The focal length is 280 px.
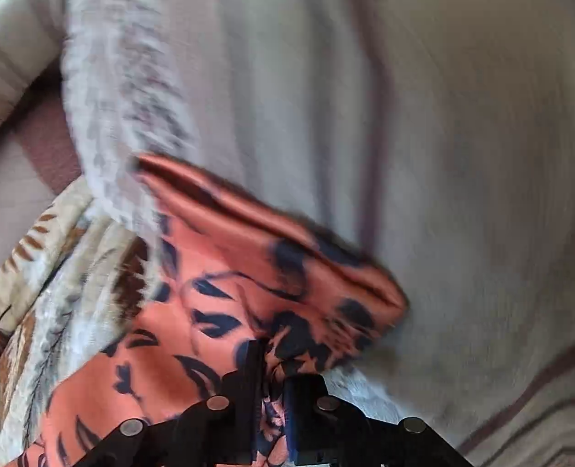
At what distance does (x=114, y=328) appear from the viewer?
0.138 meters

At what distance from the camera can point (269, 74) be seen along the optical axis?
0.185 ft

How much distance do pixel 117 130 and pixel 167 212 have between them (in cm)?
6.8

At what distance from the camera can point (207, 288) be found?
11.9 cm

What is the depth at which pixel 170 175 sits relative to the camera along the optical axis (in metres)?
0.088

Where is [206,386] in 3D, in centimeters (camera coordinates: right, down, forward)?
(-3.9, 7.3, 11.6)

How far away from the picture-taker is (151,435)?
0.183 feet

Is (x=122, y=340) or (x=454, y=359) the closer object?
(x=454, y=359)

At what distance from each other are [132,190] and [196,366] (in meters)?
0.106

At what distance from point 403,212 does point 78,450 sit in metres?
0.186

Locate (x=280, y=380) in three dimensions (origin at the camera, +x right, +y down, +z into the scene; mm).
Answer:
(-2, 52, 91)

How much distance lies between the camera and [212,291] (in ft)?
0.386

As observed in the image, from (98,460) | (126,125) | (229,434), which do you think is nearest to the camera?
(98,460)

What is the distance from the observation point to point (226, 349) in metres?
0.123

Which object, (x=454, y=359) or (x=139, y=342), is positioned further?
(x=139, y=342)

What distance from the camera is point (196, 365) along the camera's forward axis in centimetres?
12.4

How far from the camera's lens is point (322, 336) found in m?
0.087

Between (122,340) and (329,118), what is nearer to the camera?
(329,118)

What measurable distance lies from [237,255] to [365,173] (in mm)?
50

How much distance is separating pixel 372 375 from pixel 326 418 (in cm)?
2.5

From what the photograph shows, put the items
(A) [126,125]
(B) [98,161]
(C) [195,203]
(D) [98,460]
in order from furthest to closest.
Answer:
(B) [98,161] > (A) [126,125] > (C) [195,203] > (D) [98,460]

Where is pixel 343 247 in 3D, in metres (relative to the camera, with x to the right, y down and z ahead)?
(0.013, 0.003, 0.067)

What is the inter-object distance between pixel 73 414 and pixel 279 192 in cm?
16.6
